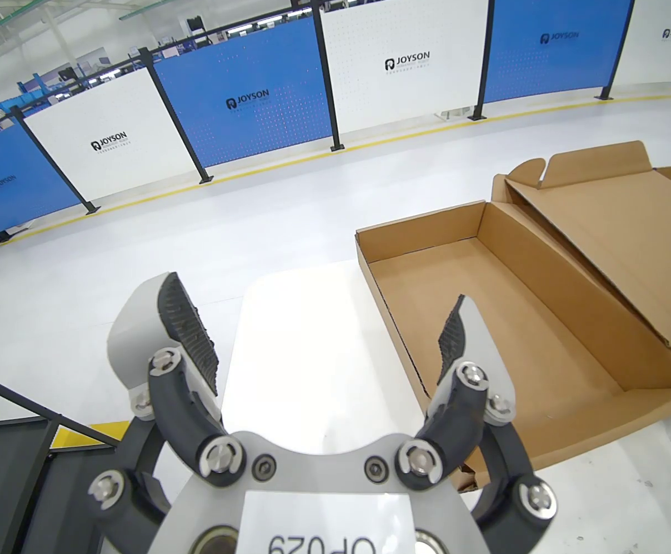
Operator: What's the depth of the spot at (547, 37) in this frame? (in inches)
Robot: 86.3 in
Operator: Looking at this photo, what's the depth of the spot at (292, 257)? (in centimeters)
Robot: 155.1 cm
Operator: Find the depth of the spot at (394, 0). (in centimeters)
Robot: 191.9 cm
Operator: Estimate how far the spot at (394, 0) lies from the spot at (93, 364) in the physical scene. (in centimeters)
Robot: 310.0 cm
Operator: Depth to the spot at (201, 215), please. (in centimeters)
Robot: 206.8 cm
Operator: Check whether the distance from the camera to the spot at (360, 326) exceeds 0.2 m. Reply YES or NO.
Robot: YES
